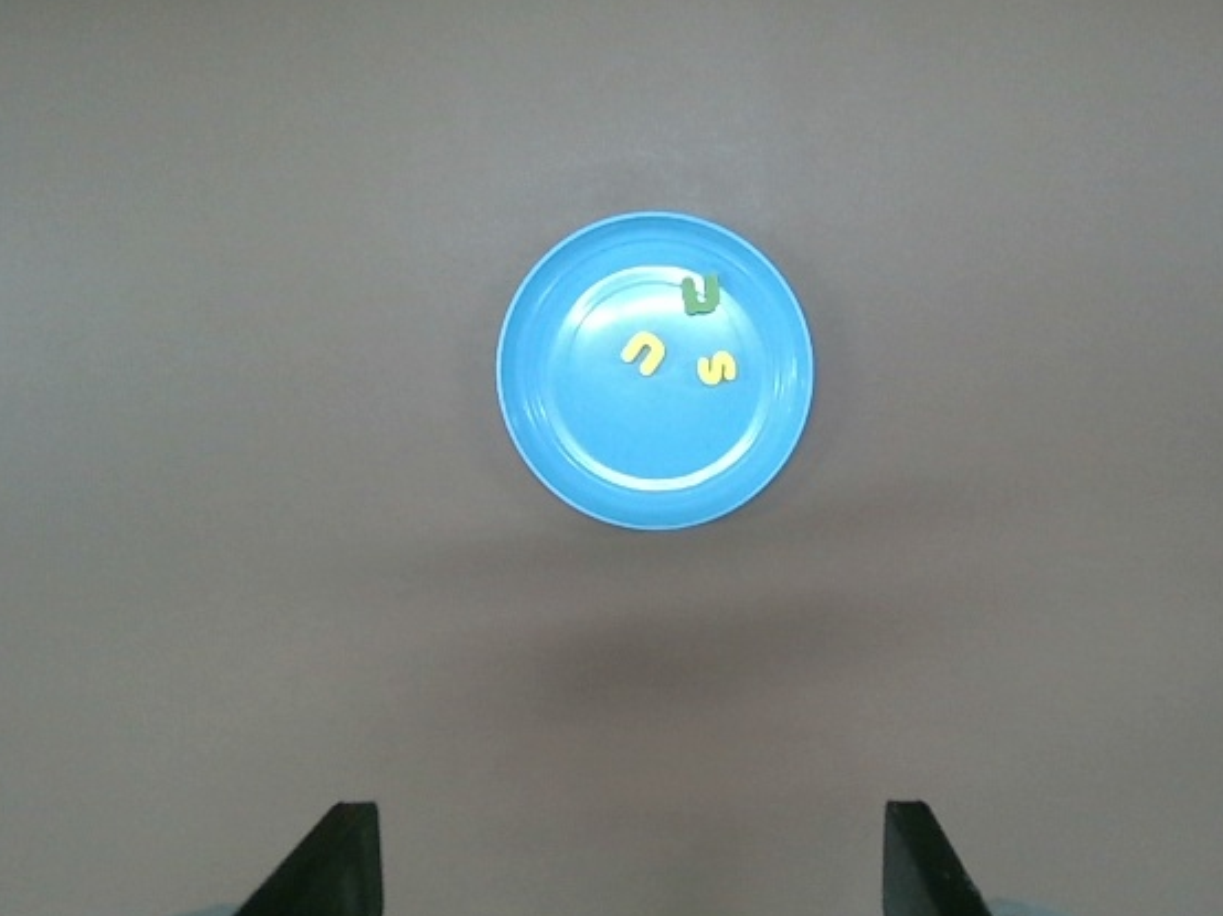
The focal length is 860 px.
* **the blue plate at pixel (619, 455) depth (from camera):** 55.8 centimetres
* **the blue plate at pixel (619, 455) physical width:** 19.7 centimetres
